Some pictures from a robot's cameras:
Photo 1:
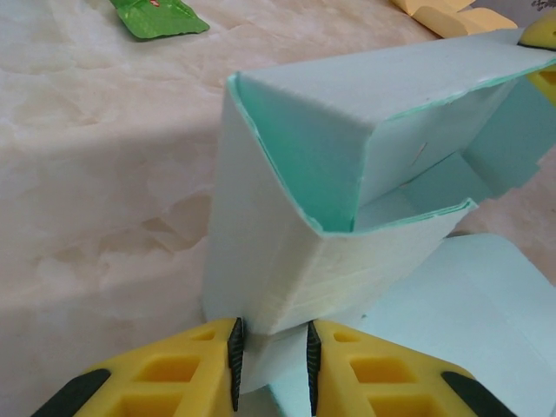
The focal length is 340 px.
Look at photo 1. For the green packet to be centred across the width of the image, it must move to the right.
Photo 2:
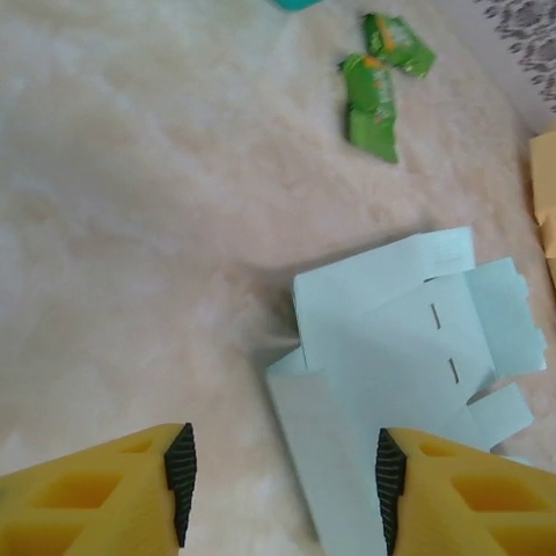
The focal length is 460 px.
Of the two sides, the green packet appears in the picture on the right.
